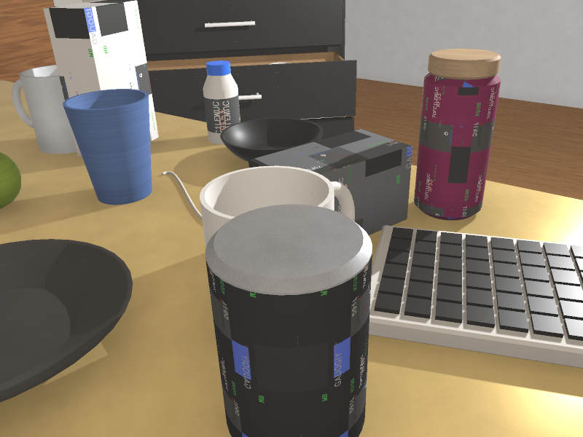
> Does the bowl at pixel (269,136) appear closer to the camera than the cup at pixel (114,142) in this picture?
No.
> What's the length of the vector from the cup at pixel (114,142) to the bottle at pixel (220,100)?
Around 19.8 centimeters.
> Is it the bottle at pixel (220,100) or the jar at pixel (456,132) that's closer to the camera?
The jar.
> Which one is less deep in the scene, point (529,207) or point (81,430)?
Point (81,430).
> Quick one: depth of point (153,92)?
Around 140.3 centimeters.
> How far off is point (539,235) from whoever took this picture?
Around 44.2 centimeters.
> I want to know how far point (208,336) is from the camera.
Around 34.0 centimeters.
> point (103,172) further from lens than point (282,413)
Yes.
